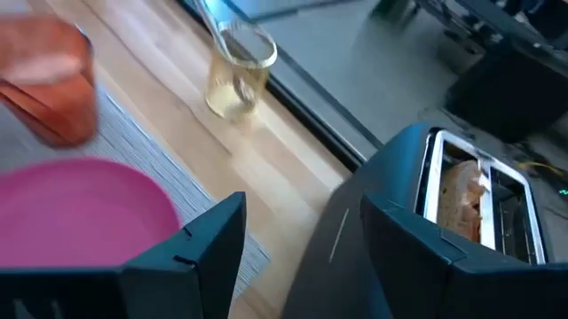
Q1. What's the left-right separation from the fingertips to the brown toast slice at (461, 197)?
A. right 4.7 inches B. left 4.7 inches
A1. A. right 4.7 inches

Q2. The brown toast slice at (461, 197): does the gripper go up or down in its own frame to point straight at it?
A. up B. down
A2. B. down

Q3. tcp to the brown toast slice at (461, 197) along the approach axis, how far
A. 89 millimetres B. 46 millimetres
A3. A. 89 millimetres

